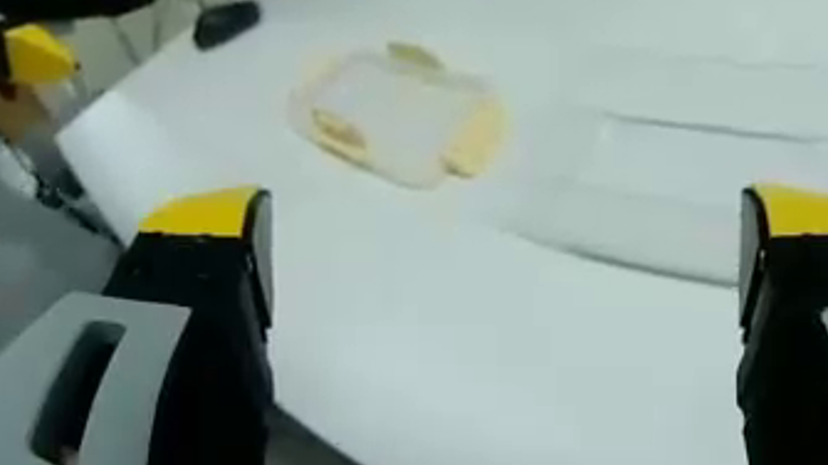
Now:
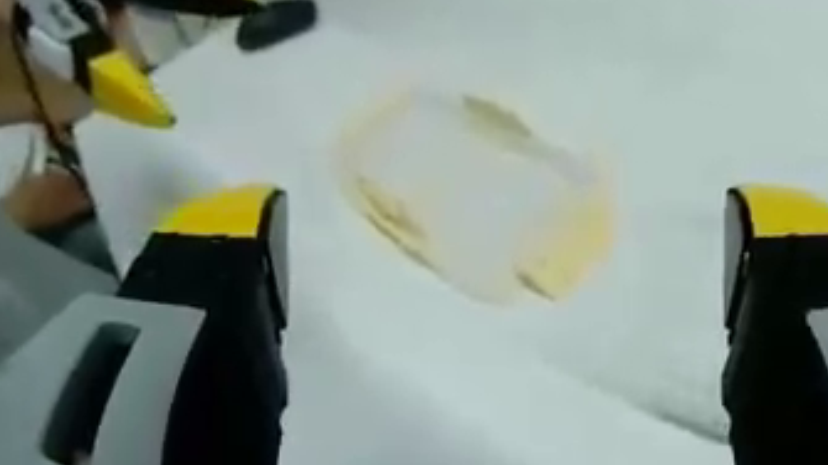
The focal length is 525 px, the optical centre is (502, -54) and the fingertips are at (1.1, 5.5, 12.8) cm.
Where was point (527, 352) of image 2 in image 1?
[451, 218]
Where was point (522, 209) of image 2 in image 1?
[442, 119]
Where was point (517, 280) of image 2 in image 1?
[442, 169]
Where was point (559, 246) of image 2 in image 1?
[473, 141]
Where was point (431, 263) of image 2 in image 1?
[372, 167]
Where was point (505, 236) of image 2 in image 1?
[430, 140]
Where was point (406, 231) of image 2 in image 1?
[351, 145]
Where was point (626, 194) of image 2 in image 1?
[527, 99]
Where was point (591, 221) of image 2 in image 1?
[498, 121]
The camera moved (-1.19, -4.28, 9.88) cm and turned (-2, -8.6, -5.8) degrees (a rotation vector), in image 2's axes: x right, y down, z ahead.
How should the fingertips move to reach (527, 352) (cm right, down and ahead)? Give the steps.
Match in image 1: (451, 218)
Lens distortion: too large to triangulate
Depth by eye ≈ 20.0 cm
Right of the camera ≈ 1.2 cm
Down from the camera ≈ 19.9 cm
From the fingertips = (right, down, depth) - fingertips = (1.2, 19.9, 20.0) - (1.1, 5.5, 12.8) = (0.1, 14.4, 7.2) cm
Between the fingers? no
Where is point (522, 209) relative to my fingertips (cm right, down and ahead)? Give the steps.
Match in image 1: (442, 119)
Lens distortion: too large to triangulate
Depth by eye ≈ 28.8 cm
Right of the camera ≈ 1.2 cm
Down from the camera ≈ 15.8 cm
From the fingertips = (right, down, depth) - fingertips = (1.2, 15.8, 28.8) - (1.1, 5.5, 12.8) = (0.1, 10.3, 16.0) cm
Between the fingers? no
